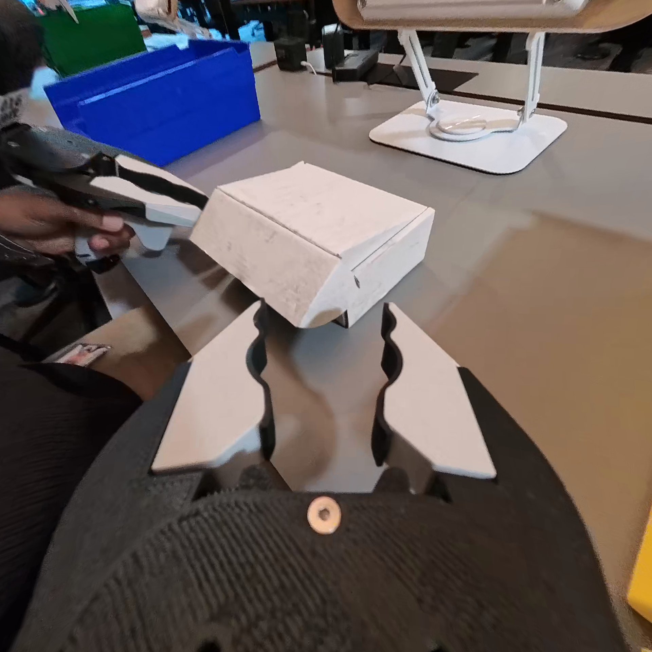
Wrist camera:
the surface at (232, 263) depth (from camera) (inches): 8.2
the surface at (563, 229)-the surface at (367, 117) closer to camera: surface at (563, 229)
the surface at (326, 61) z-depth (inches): 25.5
